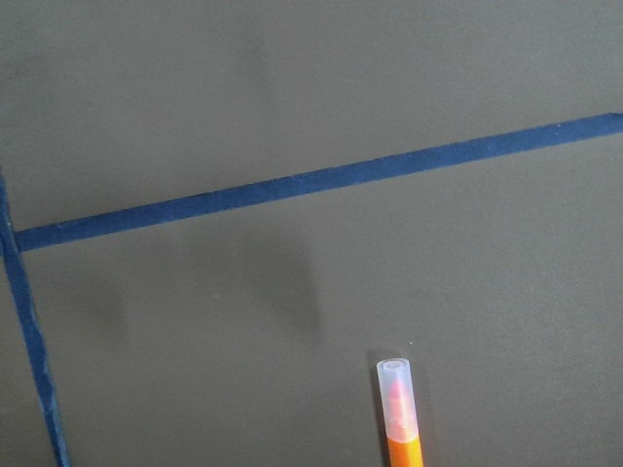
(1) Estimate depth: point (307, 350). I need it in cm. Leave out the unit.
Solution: 22.4
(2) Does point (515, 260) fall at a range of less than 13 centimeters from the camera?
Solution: No.
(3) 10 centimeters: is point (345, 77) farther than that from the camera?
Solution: Yes.
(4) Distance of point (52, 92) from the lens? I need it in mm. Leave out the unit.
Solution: 211
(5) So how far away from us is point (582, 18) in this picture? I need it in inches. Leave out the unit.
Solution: 8.2
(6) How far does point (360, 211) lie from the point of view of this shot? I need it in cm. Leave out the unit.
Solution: 21.7
